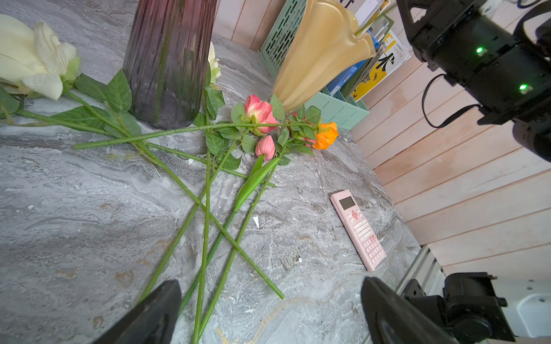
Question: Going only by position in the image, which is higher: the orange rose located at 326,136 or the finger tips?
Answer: The orange rose located at 326,136.

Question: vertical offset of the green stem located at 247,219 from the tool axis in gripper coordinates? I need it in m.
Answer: 0.097 down

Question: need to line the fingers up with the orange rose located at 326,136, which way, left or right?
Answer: right

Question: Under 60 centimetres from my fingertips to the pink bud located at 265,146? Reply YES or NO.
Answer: YES.

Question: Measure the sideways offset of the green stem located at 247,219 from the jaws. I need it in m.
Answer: 0.034 left

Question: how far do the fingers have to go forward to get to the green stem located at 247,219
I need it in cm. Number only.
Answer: 16.9

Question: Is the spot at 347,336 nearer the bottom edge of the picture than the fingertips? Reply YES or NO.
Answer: YES.

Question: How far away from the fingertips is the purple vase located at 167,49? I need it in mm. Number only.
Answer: 240

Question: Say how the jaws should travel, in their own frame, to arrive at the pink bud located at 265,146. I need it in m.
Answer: 0.010 left / 0.025 down / 0.272 forward

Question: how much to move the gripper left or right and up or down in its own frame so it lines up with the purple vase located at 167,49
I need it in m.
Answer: 0.112 left / 0.109 up

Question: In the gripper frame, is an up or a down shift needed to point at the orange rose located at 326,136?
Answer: down

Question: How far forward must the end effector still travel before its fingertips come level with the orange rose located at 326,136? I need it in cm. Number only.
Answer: 39.8

